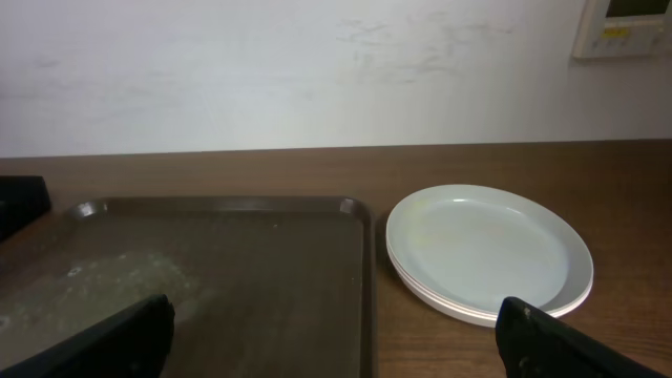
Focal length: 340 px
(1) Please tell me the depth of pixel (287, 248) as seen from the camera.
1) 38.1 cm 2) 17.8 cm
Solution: 1
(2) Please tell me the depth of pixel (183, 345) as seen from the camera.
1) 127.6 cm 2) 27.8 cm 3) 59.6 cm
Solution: 2
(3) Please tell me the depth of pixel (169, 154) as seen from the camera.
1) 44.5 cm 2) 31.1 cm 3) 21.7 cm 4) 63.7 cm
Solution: 4
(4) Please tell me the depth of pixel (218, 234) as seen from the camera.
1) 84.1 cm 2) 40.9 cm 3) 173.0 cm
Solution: 2
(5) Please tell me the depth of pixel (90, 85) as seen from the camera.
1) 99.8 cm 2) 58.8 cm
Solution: 2
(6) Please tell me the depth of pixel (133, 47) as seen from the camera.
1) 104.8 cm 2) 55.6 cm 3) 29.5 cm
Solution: 2
